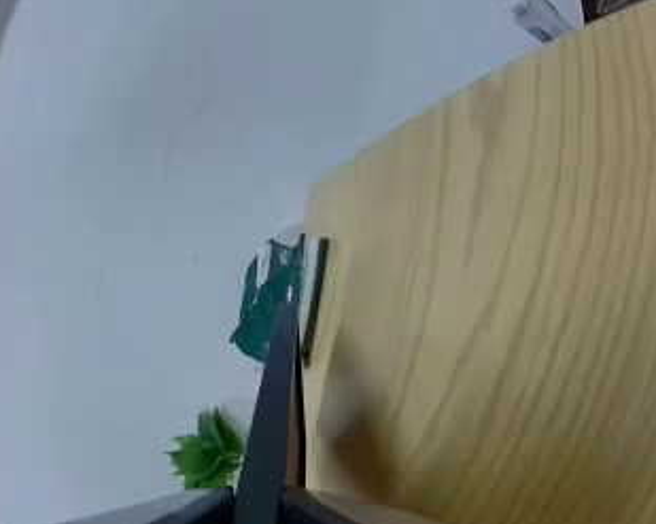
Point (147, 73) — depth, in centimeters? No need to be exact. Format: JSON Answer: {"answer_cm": 45}
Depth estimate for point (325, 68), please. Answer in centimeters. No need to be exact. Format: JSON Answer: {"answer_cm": 53}
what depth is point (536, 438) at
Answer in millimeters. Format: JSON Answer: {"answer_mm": 114}
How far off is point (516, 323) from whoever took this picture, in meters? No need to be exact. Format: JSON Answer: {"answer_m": 0.14}
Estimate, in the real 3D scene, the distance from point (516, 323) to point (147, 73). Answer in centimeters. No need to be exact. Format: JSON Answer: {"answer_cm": 58}
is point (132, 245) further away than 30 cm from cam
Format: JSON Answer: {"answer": true}
